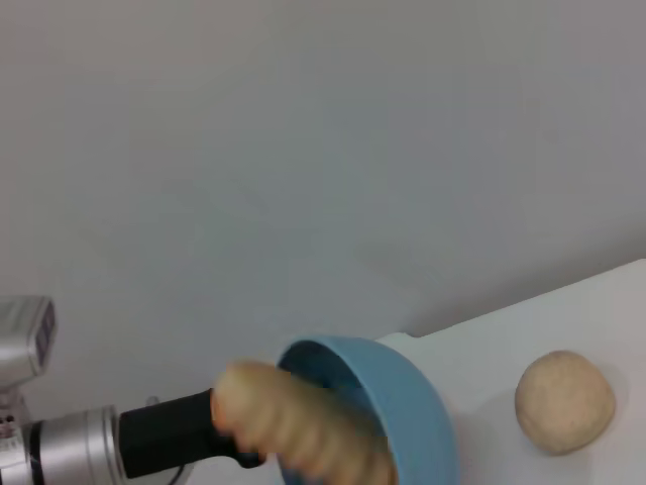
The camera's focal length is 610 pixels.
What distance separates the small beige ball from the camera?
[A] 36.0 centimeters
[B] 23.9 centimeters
A
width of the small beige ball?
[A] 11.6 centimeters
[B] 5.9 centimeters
B
